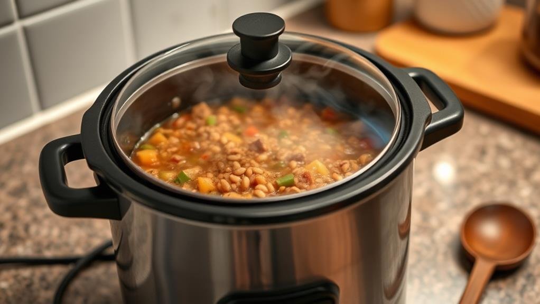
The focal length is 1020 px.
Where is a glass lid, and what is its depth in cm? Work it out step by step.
Location: (255, 119)
Opposite edges: (111, 125), (398, 110)
Size in the image = sqrt((398 - 111)**2 + (125 - 110)**2) = 287 px
Physical size ~ 23.1 cm
Depth = focal length * physical size / size in the image = 1020 * 23.1 / 287 = 82.1 cm
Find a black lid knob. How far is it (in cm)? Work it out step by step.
Location: (259, 50)
Opposite edges: (259, 12), (260, 89)
Size in the image = sqrt((260 - 259)**2 + (89 - 12)**2) = 77 px
Physical size ~ 5.6 cm
Depth = focal length * physical size / size in the image = 1020 * 5.6 / 77 = 74.2 cm
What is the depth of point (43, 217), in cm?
102.1
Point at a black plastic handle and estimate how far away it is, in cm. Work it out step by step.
Location: (68, 195)
Opposite edges: (44, 147), (109, 219)
Size in the image = sqrt((109 - 44)**2 + (219 - 147)**2) = 97 px
Physical size ~ 6.9 cm
Depth = focal length * physical size / size in the image = 1020 * 6.9 / 97 = 72.6 cm
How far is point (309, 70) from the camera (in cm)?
83.8
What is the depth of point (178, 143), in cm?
82.6
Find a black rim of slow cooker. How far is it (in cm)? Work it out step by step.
Location: (253, 212)
Opposite edges: (92, 169), (416, 153)
Size in the image = sqrt((416 - 92)**2 + (169 - 153)**2) = 324 px
Physical size ~ 22.3 cm
Depth = focal length * physical size / size in the image = 1020 * 22.3 / 324 = 70.2 cm
